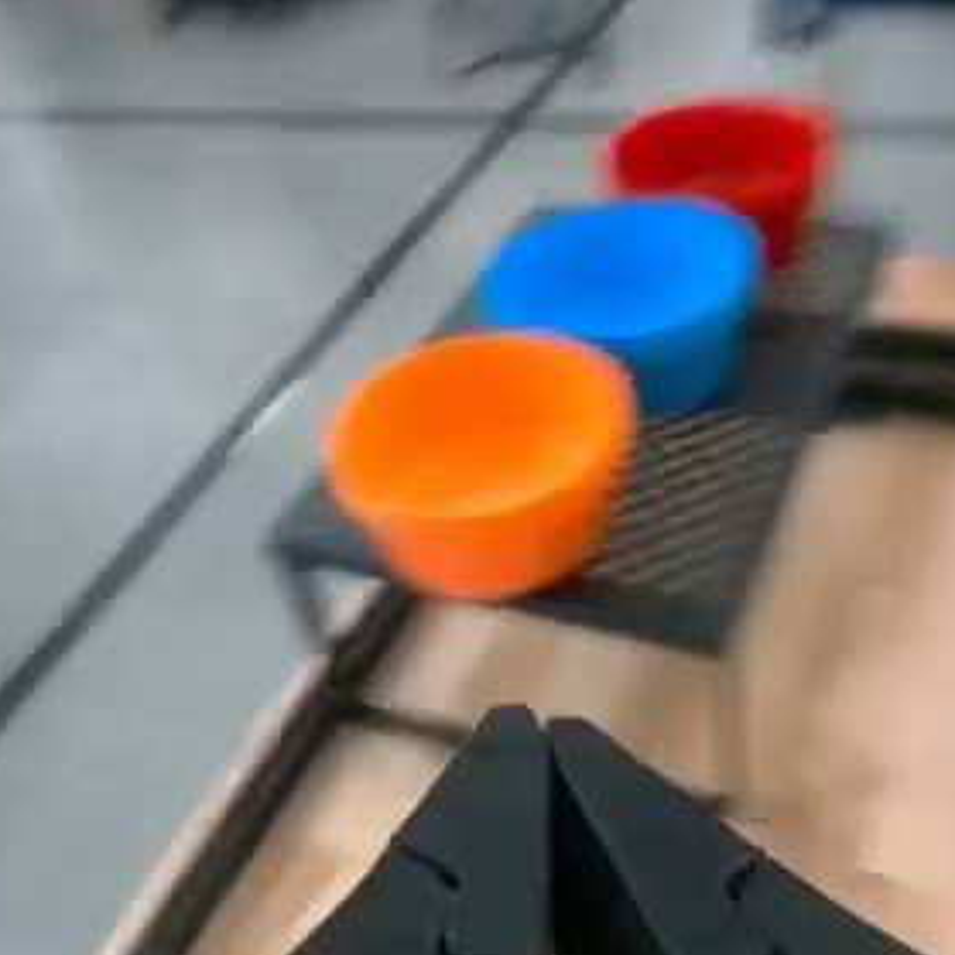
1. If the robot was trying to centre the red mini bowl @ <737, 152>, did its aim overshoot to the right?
No
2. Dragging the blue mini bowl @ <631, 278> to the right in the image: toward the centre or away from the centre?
Away from the centre
